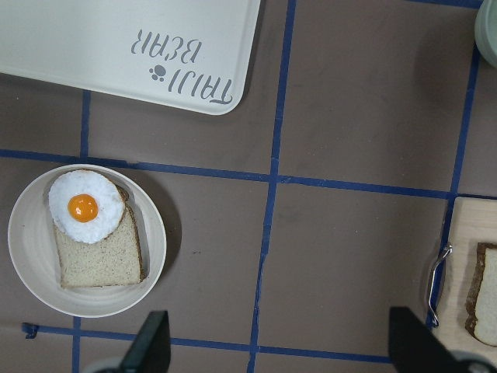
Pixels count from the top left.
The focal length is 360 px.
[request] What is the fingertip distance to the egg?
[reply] about 35.8 cm
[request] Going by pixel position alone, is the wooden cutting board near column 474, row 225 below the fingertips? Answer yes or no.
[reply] no
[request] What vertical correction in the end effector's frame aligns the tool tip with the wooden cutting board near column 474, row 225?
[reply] down by 2.7 cm
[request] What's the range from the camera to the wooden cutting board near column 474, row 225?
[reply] about 46.6 cm
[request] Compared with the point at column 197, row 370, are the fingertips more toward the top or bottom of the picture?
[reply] top
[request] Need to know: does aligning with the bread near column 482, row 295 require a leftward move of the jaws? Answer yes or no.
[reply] no
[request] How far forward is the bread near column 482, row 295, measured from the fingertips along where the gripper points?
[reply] about 29.2 cm
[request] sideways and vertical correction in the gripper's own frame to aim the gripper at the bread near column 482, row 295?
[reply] right by 28.7 cm, then down by 11.6 cm
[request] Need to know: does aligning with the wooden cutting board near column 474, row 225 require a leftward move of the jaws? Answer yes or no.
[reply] no
